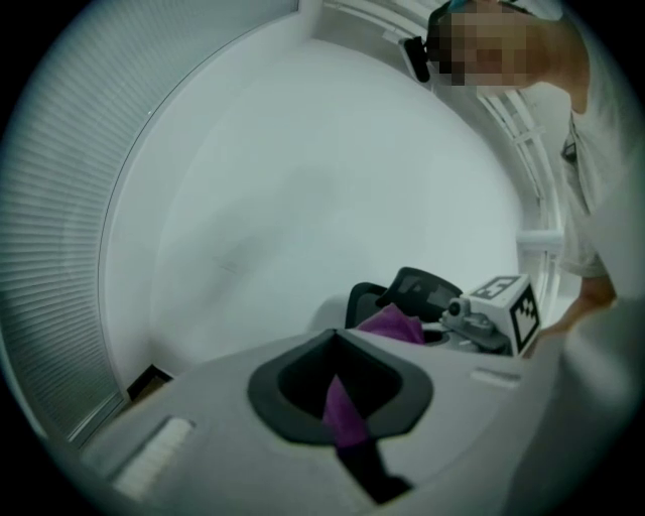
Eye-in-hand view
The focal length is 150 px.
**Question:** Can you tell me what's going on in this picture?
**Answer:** A fisheye view shows a white surface with a dark container and some purple material on it, with a person in a light shirt standing at the right in a pale room.

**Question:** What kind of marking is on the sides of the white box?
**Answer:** Black-and-white square marker patterns

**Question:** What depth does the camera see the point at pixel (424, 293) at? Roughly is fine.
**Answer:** 22 inches

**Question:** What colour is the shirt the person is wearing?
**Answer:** White or light grey

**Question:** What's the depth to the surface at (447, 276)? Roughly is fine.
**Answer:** 34 inches

